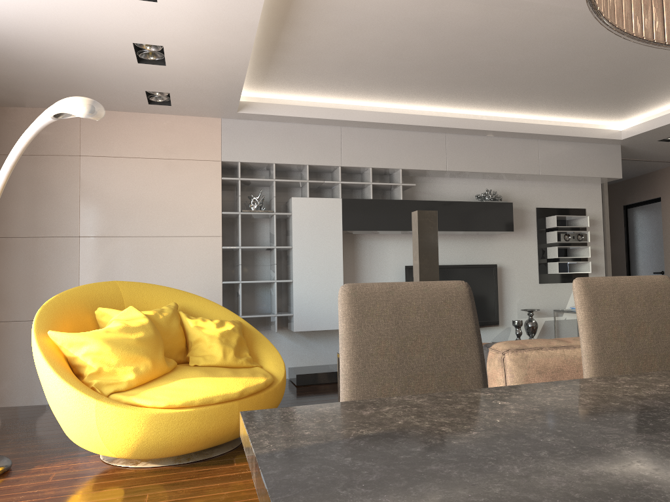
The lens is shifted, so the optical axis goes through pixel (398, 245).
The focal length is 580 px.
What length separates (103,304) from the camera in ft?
11.9

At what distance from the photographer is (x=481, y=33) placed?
4064 millimetres

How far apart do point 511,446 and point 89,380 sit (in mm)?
2883

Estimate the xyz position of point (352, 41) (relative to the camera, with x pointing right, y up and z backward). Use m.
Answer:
(-0.33, 1.47, -4.15)

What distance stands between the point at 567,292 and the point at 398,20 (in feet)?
13.9

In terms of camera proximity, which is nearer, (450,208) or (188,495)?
(188,495)

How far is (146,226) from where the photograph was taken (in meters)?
5.06

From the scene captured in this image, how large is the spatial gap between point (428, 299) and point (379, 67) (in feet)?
11.7

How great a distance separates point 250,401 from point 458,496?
9.71 feet

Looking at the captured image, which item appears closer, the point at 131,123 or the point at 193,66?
the point at 193,66

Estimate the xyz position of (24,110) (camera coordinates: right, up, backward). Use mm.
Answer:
(-3161, 1145, -4870)

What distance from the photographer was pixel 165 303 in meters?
3.97

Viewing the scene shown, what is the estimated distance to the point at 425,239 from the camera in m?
2.52

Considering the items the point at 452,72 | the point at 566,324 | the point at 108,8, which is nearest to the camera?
the point at 108,8

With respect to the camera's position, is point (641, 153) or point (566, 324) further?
point (641, 153)

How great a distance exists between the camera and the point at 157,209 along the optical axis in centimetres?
510

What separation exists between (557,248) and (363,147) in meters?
2.58

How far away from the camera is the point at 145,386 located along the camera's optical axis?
10.2ft

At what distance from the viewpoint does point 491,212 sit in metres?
6.21

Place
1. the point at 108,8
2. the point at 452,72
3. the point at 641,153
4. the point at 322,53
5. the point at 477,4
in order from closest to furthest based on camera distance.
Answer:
the point at 108,8 → the point at 477,4 → the point at 322,53 → the point at 452,72 → the point at 641,153

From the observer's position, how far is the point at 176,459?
315 cm

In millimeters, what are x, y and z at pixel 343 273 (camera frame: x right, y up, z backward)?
(-539, -276, -5623)

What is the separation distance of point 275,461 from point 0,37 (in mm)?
3931
